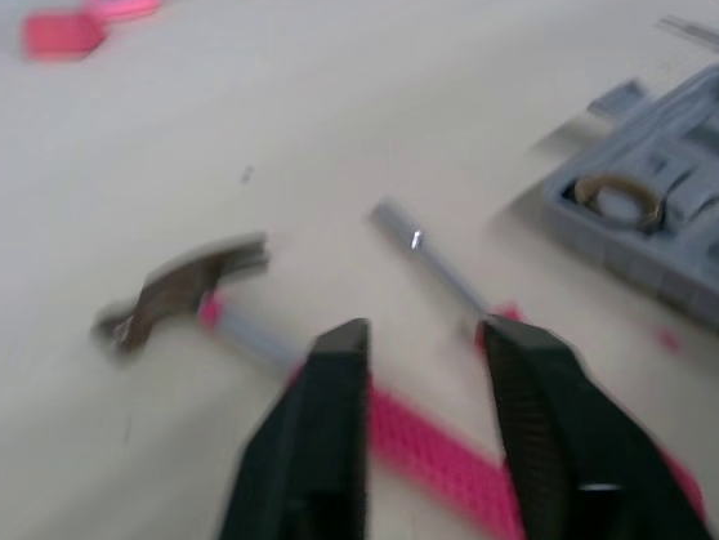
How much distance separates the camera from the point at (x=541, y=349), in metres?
0.077m
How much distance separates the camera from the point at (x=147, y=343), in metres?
0.177m
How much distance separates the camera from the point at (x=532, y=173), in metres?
0.246m
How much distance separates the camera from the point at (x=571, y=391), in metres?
0.068m
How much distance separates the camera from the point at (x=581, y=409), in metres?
0.066m
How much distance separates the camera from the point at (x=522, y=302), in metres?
0.189m
